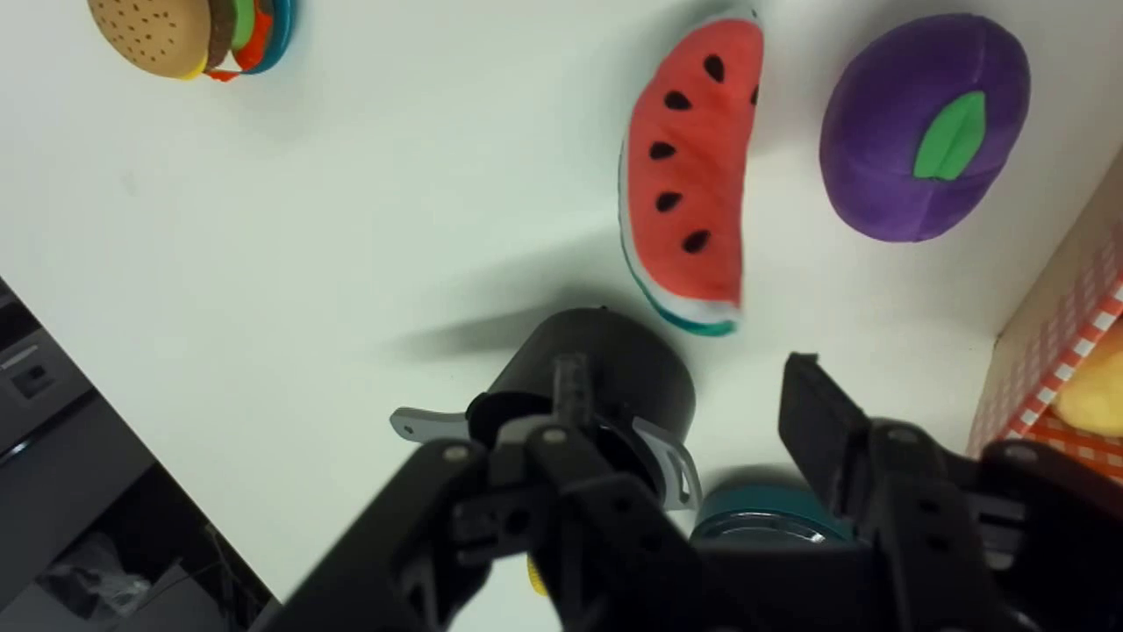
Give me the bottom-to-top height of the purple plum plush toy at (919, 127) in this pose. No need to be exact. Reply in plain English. Its top is 6 centimeters up.
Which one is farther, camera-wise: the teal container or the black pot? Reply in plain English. The teal container lies farther out.
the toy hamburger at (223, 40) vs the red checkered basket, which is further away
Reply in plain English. That's the toy hamburger.
